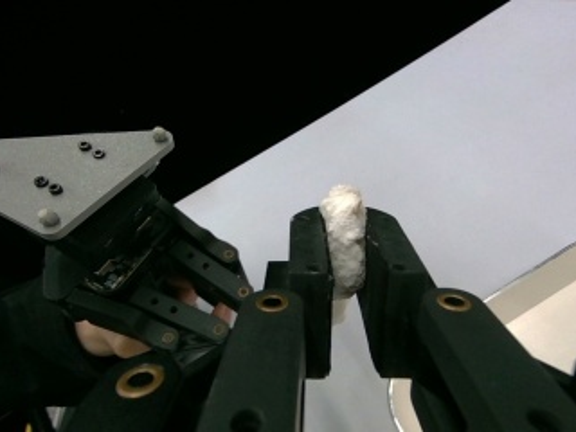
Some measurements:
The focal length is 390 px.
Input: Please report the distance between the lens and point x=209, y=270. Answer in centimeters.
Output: 20cm.
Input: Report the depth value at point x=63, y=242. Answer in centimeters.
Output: Roughly 16cm.
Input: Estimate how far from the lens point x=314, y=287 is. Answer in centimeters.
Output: That's 8cm.
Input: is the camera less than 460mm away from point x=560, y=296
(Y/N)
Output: Y
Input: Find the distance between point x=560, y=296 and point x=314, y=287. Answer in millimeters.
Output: Estimated: 176mm.
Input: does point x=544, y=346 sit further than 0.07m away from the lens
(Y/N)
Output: Y
